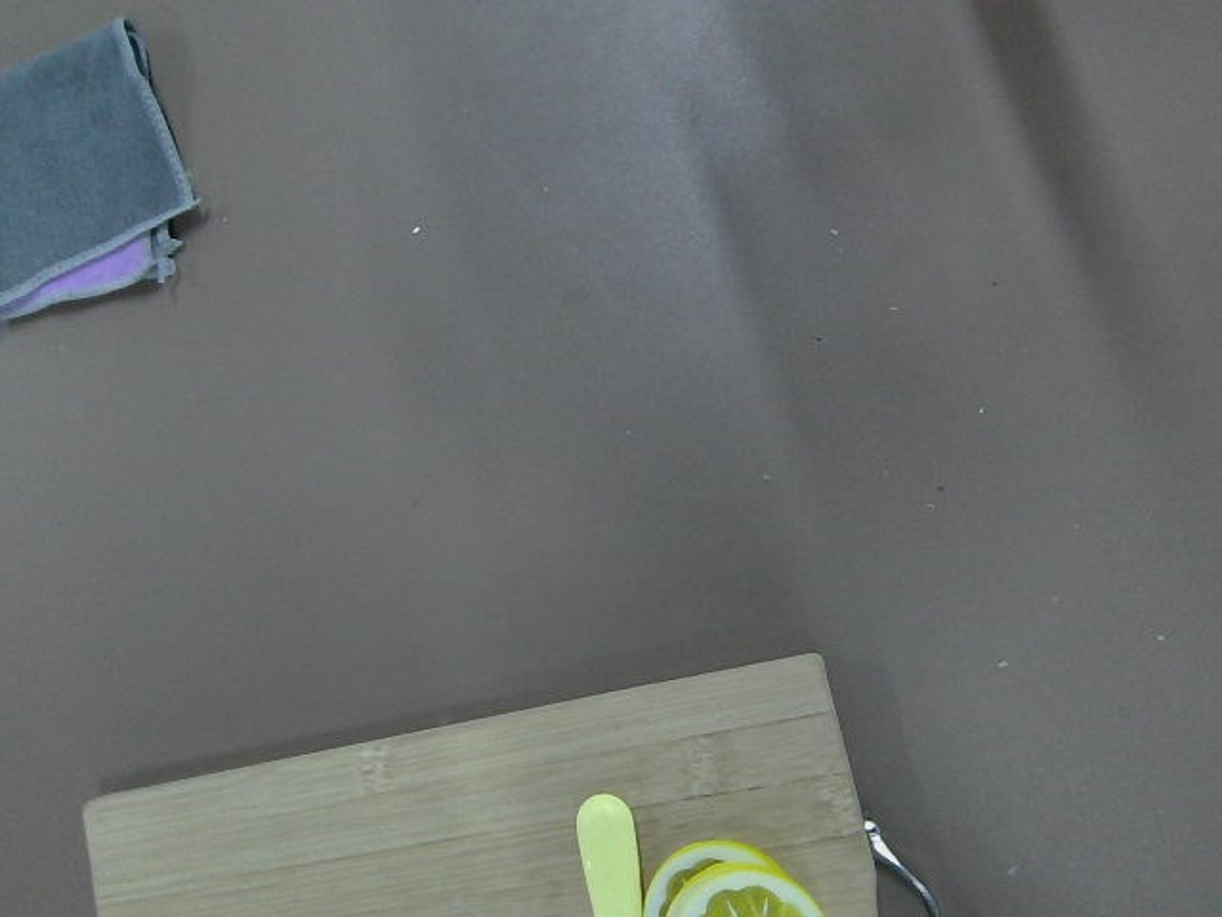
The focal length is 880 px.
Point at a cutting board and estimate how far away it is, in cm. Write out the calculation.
Position in the image: (440, 822)
Opposite edges: (159, 786), (852, 786)
Span in the image = 852 - 159 = 693 px
Physical span ≈ 29.2 cm
Distance from the camera = focal length × physical span / span in the image = 880 × 29.2 / 693 = 37.1 cm
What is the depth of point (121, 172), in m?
0.42
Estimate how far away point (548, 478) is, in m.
0.38
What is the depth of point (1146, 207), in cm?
33.6
